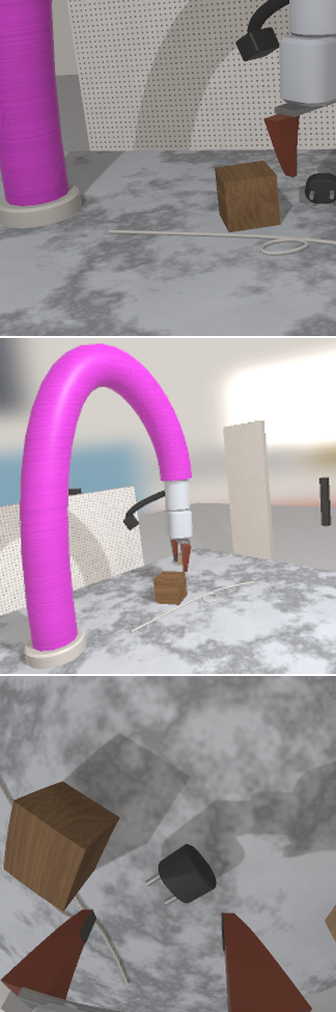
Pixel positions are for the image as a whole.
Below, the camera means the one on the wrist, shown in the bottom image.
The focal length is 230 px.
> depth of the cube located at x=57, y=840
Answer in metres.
0.108 metres
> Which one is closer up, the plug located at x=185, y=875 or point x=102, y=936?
the plug located at x=185, y=875
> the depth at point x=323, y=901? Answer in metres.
0.153 metres
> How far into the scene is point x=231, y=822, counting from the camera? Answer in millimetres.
141 millimetres
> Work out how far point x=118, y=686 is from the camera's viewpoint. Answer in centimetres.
11.8 centimetres
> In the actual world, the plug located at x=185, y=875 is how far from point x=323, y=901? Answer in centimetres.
11.7 centimetres
